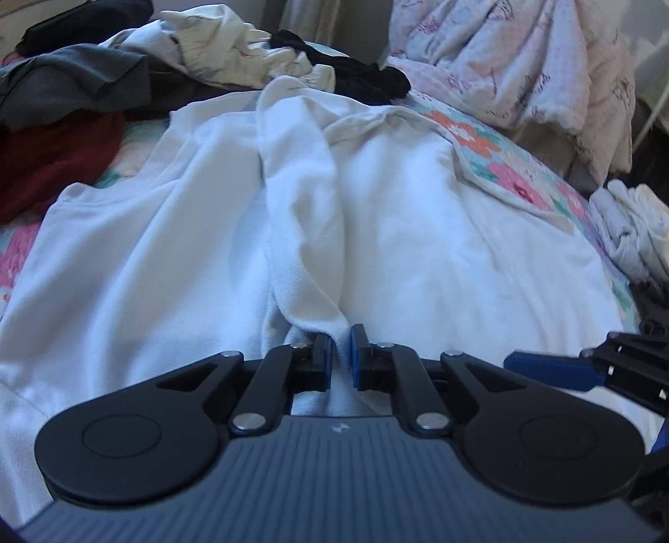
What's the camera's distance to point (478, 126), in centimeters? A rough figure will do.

Estimated at 64 cm.

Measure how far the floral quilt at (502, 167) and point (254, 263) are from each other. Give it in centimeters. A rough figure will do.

Looks like 49 cm.

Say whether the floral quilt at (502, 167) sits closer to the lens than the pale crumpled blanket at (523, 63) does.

Yep.

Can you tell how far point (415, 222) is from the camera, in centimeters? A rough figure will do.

29 cm, roughly.

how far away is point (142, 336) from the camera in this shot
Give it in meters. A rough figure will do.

Around 0.15 m.

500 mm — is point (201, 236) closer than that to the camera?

Yep.

